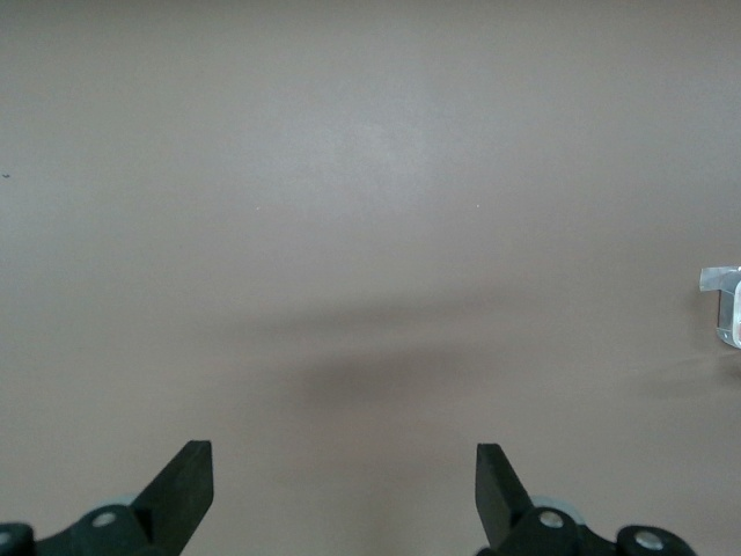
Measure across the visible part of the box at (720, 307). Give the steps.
True size ≈ 9.7 cm
Edges: (720, 266), (720, 339)
Apparent size = 339 - 266 = 73 px
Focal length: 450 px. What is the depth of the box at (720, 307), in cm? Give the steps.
Depth = focal length * true size / apparent size = 450 * 9.7 / 73 = 59.8 cm
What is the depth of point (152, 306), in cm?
58.1
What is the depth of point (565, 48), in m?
0.537
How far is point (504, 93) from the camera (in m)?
0.544
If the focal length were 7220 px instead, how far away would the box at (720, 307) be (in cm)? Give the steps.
Depth = focal length * true size / apparent size = 7220 * 9.7 / 73 = 959.4 cm
